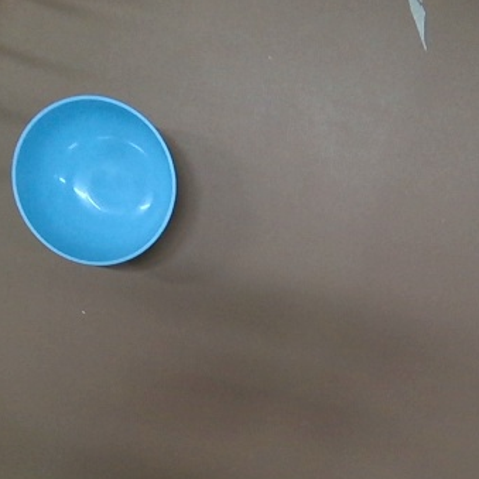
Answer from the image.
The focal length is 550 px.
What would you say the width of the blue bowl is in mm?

131 mm

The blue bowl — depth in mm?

474 mm

